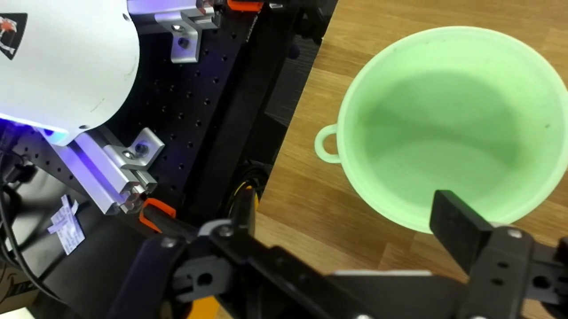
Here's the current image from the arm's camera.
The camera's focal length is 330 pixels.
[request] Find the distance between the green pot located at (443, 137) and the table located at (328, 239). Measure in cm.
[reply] Approximately 14.0 centimeters.
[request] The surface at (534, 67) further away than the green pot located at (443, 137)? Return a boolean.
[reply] false
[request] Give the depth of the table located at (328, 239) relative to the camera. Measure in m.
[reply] It's about 0.315 meters away.
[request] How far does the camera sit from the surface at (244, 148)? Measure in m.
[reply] The camera is 0.341 meters from the surface at (244, 148).
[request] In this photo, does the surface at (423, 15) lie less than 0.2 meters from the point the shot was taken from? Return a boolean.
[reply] false
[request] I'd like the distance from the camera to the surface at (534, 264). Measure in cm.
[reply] Roughly 10.9 centimeters.
